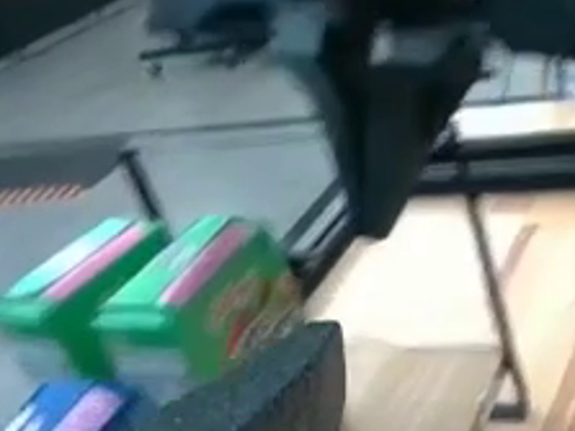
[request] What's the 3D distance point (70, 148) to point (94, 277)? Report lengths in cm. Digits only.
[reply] 375.4
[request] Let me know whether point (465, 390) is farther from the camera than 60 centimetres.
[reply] nope
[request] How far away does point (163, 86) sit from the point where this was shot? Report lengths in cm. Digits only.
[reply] 445.3
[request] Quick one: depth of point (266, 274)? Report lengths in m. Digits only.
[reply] 0.361
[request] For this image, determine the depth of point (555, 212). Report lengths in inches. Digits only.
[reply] 24.2
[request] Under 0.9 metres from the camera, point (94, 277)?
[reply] yep
